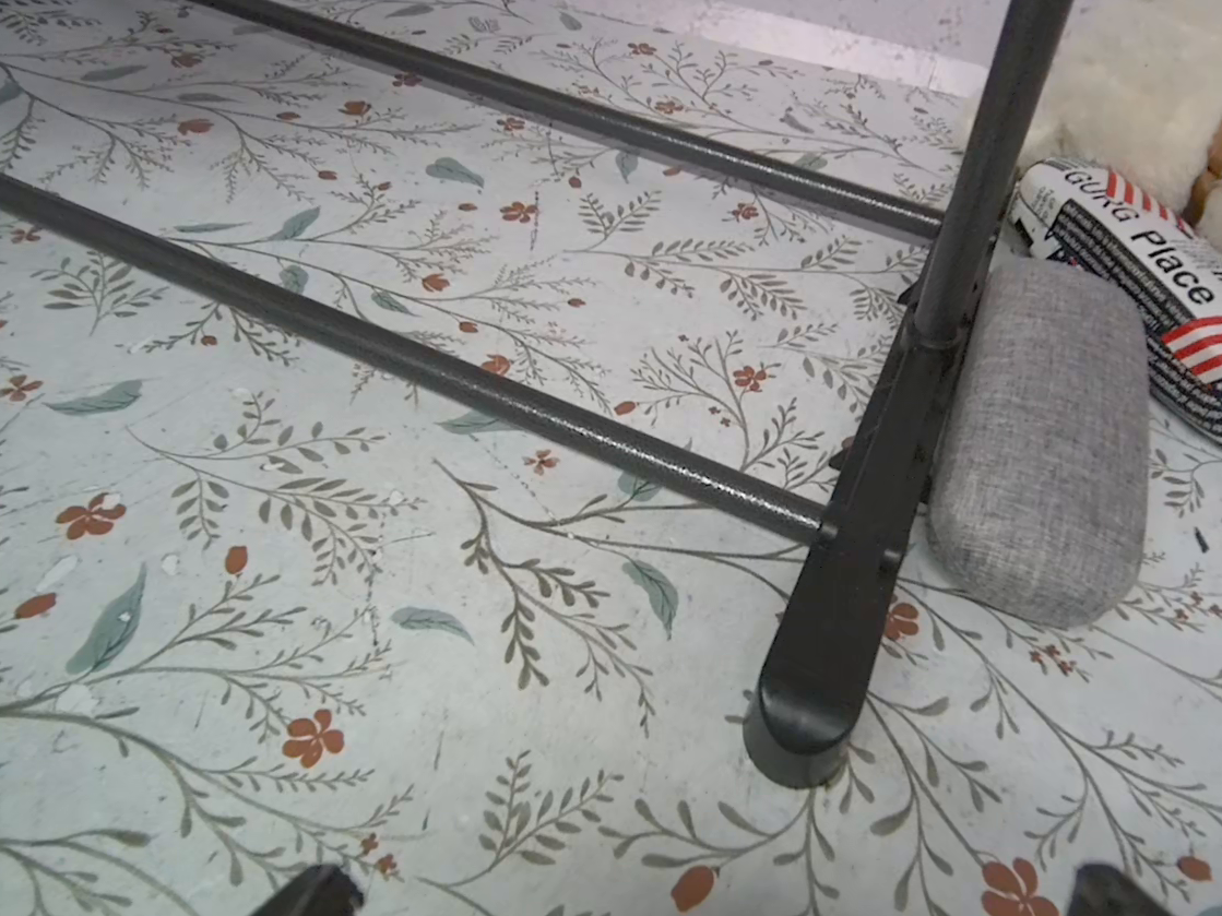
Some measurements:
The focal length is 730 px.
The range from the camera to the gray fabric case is 8 inches.
